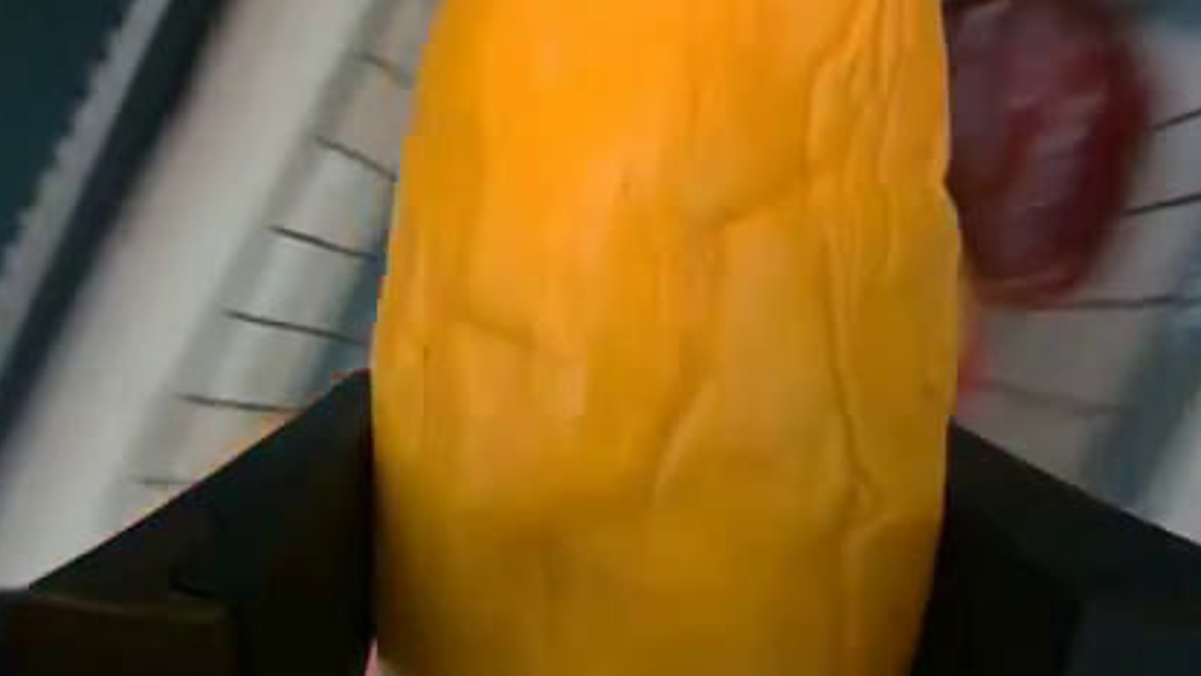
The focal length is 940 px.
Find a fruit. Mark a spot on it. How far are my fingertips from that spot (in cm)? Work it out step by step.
Where the fingertips would meet: pixel (588, 414), depth ~ 11.0 cm
Fruit: pixel (439, 503), depth ~ 7.6 cm
Forward = object depth - fingertip depth = 7.6 - 11.0 = -3.4 cm
Right of the fingertips ~ -1.5 cm
Down from the fingertips ~ 0.1 cm
Total distance = sqrt(forward**2 + right**2 + down**2) = sqrt((-3.4)**2 + (-1.5)**2 + 0.1**2) = 3.7 cm
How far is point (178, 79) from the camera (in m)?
0.438
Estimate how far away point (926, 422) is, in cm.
7.2
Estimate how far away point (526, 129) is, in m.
0.071
